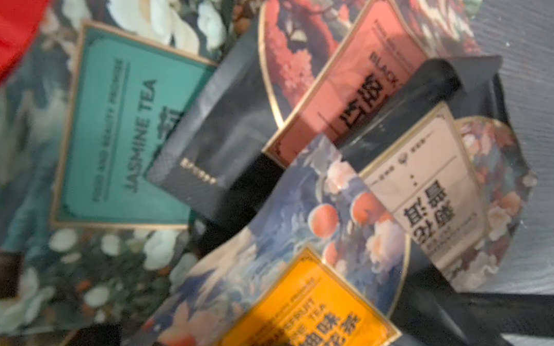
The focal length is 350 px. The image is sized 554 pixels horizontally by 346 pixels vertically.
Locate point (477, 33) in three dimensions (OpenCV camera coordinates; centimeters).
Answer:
(7.5, -4.9, 13.4)

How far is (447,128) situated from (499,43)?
73 mm

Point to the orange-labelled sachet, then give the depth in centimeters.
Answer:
(302, 337), 8.2 centimeters

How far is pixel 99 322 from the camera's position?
7.4cm

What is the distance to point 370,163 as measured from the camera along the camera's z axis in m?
0.086

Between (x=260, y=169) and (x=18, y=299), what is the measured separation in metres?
0.054

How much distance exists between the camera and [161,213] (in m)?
0.076

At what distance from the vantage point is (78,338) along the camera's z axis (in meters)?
0.073

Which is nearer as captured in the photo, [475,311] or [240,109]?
[240,109]

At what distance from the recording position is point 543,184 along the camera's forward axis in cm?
17.1

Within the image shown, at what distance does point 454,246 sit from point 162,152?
0.282 feet

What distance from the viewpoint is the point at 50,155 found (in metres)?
0.063

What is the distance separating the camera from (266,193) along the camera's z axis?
8.3 cm

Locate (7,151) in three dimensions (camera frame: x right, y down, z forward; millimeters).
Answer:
(-49, -4, 60)

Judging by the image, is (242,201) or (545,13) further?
(545,13)

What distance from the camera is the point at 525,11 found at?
148mm

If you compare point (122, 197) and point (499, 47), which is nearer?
point (122, 197)

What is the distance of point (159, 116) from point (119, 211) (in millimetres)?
21
